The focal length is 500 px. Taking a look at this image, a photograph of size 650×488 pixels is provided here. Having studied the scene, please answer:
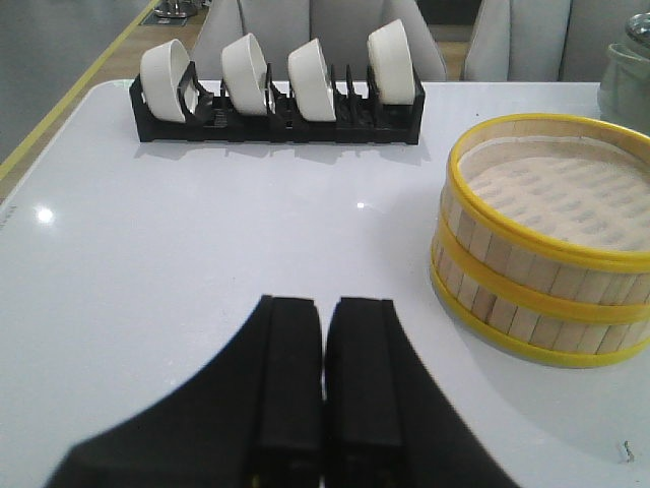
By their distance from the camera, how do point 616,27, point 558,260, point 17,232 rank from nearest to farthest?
point 558,260
point 17,232
point 616,27

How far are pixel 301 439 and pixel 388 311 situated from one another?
4.2 cm

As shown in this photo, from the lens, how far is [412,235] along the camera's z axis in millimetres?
568

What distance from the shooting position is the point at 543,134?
0.526 metres

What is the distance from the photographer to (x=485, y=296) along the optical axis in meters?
0.430

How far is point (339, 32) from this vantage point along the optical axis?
995 millimetres

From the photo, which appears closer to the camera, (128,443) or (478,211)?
(128,443)

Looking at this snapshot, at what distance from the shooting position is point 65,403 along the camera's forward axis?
39.5 centimetres

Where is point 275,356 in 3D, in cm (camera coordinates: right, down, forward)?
(-0.9, 2.5, 9.1)

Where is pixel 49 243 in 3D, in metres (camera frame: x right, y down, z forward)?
(-0.298, 0.024, 0.540)

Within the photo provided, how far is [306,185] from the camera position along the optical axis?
644 millimetres

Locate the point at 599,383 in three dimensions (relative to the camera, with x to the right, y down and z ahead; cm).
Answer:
(22.9, 13.6, 42.0)

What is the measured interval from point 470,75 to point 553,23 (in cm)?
22.9

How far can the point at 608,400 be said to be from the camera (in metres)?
0.408

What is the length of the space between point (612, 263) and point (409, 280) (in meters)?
0.199

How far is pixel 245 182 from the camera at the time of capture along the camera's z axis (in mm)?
644

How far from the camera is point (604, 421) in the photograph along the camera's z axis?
39.3 cm

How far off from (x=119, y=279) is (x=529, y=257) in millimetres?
383

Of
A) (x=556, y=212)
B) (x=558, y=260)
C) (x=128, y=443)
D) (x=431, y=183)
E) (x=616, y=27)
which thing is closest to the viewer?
(x=128, y=443)

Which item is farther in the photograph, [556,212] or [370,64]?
[370,64]

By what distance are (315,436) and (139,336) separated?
16.36 inches

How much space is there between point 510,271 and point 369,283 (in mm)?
151

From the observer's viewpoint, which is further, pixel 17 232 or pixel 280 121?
pixel 280 121
